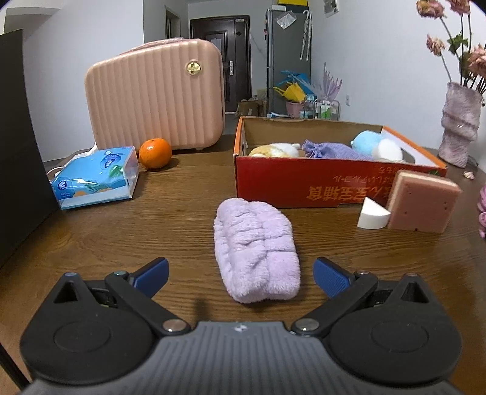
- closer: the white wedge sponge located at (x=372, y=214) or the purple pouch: the white wedge sponge
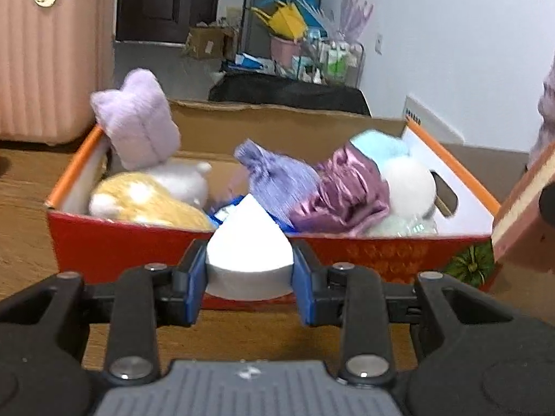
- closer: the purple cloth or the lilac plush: the lilac plush
